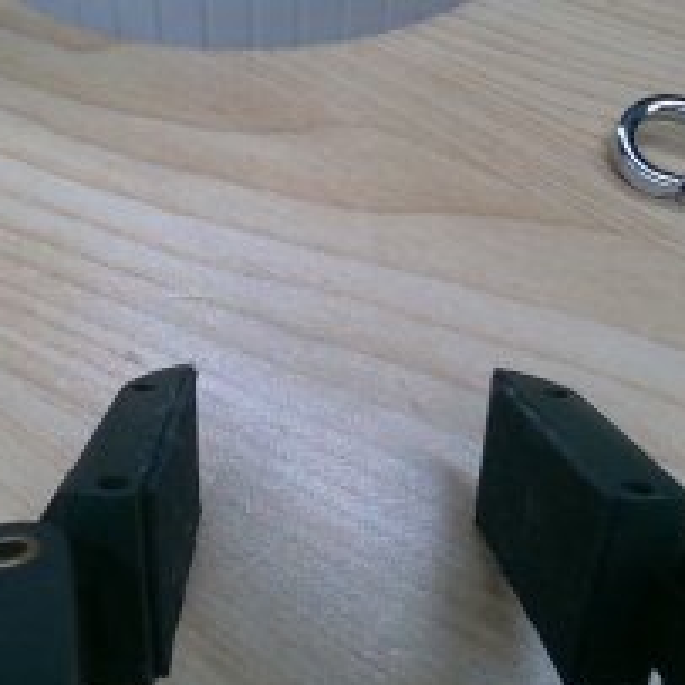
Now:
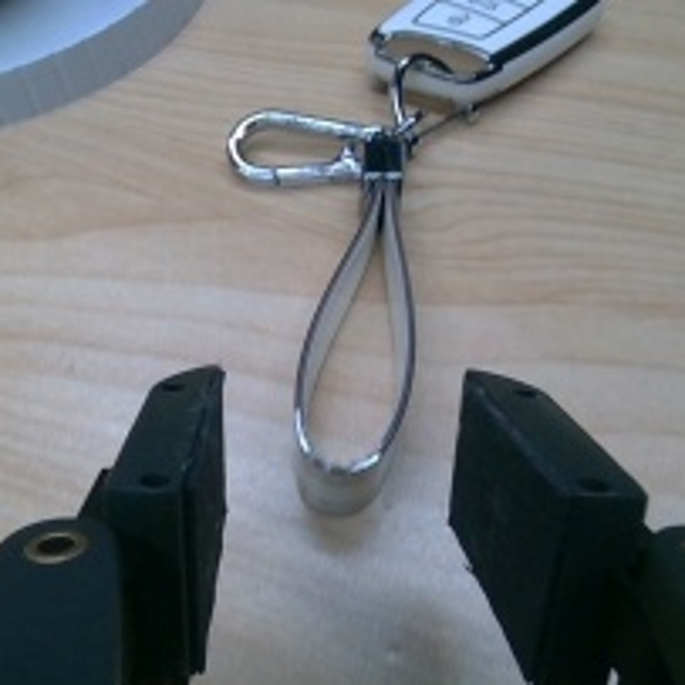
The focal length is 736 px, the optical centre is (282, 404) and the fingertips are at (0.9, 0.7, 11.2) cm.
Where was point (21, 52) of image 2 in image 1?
out of view
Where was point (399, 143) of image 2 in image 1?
out of view
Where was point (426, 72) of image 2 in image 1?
out of view
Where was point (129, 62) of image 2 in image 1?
out of view
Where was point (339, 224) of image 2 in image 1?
out of view
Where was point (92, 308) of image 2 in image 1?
[439, 321]
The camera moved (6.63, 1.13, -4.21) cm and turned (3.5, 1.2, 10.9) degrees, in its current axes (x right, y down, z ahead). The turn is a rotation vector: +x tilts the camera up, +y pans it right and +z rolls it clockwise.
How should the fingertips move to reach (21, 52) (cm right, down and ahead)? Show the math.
Match in image 1: out of view, so can't triangulate
Depth by eye ≈ 20.5 cm
Right of the camera = (x − centre x) × depth ÷ focal length = (21 − 282) × 20.5 ÷ 736 = -7.3 cm
Down from the camera = (y − centre y) × depth ÷ focal length = (52 − 404) × 20.5 ÷ 736 = -9.8 cm
From the fingertips = (right, down, depth) − fingertips = (-7.3, -9.8, 20.5) − (0.9, 0.7, 11.2) = (-8.2, -10.5, 9.3) cm
Is that point where the fingertips would close? no
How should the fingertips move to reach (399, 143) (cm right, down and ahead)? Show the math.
Match in image 1: out of view, so can't triangulate
Depth by eye ≈ 16.8 cm
Right of the camera = (x − centre x) × depth ÷ focal length = (399 − 282) × 16.8 ÷ 736 = 2.7 cm
Down from the camera = (y − centre y) × depth ÷ focal length = (143 − 404) × 16.8 ÷ 736 = -6.0 cm
From the fingertips = (right, down, depth) − fingertips = (2.7, -6.0, 16.8) − (0.9, 0.7, 11.2) = (1.8, -6.7, 5.6) cm
Is that point where the fingertips would close? no
